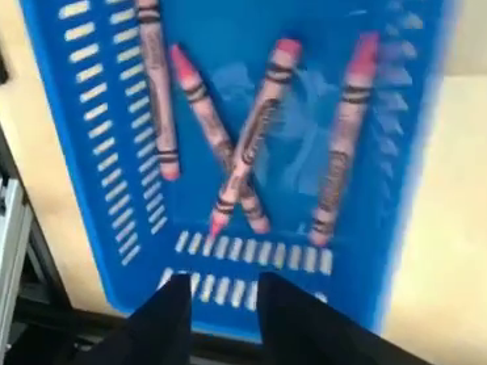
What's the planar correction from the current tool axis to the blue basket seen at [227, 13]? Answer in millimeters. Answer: Right 4 mm, up 71 mm
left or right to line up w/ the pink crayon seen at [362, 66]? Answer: Right
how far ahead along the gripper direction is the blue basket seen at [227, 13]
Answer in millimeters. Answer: 81 mm
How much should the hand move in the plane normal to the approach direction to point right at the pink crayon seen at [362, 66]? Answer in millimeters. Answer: Right 50 mm, up 52 mm
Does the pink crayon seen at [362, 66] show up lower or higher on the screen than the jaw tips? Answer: Higher
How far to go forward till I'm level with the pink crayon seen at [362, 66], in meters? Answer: 0.062 m
